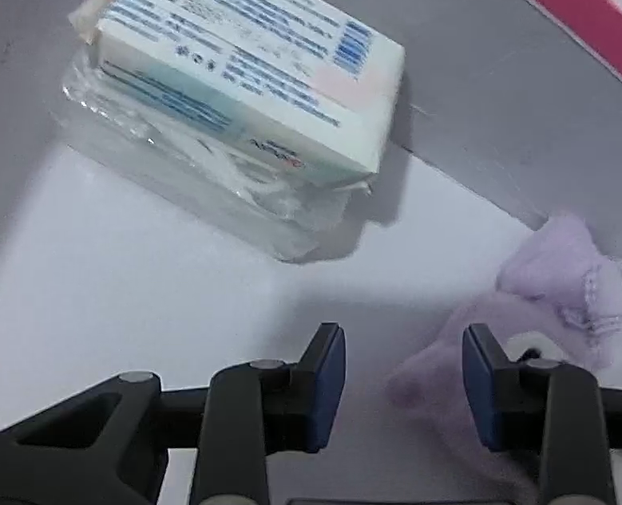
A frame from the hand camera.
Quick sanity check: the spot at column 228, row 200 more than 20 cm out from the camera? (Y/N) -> N
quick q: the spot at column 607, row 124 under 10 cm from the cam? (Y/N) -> N
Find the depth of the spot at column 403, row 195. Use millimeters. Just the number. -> 203
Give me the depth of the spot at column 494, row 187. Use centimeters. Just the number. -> 20.8
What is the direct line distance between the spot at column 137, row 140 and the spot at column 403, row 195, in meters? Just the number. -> 0.096
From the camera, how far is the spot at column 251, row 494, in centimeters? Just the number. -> 6.6
